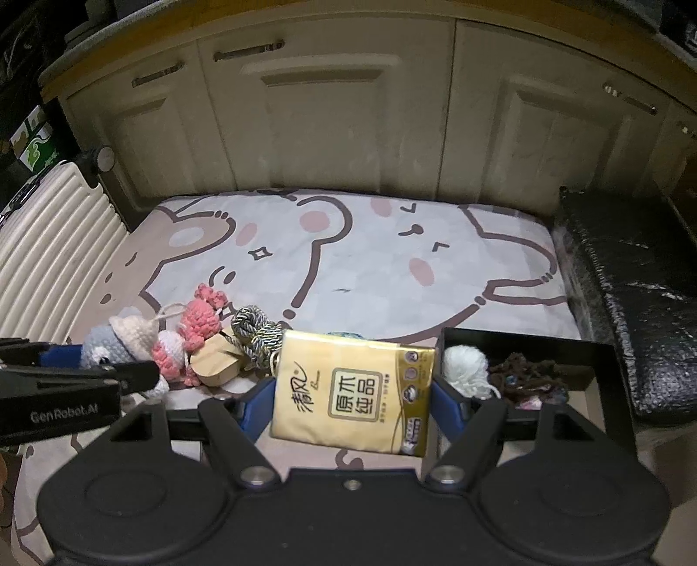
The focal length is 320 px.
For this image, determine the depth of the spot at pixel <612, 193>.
39 centimeters
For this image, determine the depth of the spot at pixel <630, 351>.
25 centimeters
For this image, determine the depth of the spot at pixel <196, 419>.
8 centimeters
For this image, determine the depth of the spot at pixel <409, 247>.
43 centimeters
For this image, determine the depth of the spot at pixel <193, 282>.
41 centimeters
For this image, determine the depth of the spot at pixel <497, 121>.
37 centimeters
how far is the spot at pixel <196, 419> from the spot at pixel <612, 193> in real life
60 centimeters
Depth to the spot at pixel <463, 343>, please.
28 centimeters
